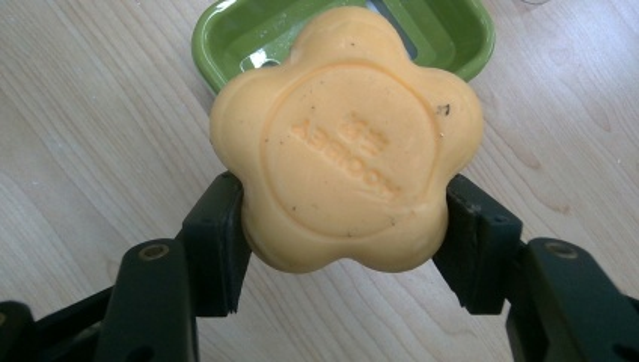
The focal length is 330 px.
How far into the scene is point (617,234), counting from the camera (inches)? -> 7.7
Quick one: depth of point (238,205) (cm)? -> 7.7
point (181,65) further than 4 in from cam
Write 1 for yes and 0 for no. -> 1
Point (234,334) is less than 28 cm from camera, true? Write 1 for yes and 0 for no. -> 1
